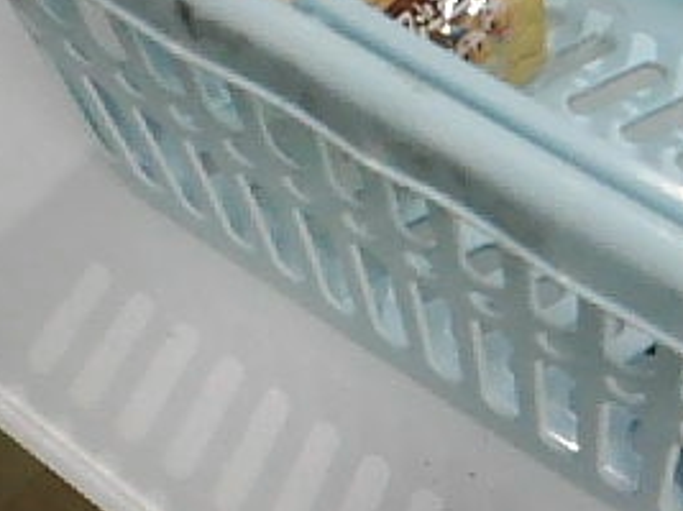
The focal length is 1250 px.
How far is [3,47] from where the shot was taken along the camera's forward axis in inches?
19.20

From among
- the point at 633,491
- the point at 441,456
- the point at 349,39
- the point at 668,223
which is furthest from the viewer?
the point at 441,456

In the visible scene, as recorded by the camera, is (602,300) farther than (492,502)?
No

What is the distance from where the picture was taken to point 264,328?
1.322ft

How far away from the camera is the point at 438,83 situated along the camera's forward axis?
0.677 ft

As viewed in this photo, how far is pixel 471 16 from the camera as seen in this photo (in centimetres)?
39.2

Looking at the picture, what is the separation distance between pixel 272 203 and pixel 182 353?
83 mm

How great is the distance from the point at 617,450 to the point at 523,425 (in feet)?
0.090

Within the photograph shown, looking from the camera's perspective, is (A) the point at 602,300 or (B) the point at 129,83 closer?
(A) the point at 602,300

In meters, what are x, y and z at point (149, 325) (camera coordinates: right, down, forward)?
(-0.061, 0.023, 0.409)

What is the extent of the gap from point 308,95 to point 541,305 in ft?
0.286

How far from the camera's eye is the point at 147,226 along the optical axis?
1.419 ft

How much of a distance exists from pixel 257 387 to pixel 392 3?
126 millimetres

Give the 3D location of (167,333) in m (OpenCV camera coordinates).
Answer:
(-0.055, 0.025, 0.407)

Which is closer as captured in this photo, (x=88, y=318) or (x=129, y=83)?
(x=129, y=83)

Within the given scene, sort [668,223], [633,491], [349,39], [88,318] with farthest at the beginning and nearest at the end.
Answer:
1. [88,318]
2. [633,491]
3. [349,39]
4. [668,223]

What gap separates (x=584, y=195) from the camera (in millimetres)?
187

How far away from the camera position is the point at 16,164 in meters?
0.454

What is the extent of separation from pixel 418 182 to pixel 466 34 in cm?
18.9

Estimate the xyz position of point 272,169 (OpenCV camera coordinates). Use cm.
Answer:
(-1.7, -2.1, 31.7)

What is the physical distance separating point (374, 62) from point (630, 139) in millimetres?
229

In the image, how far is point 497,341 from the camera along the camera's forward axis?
0.358 metres

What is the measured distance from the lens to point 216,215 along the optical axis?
0.388m
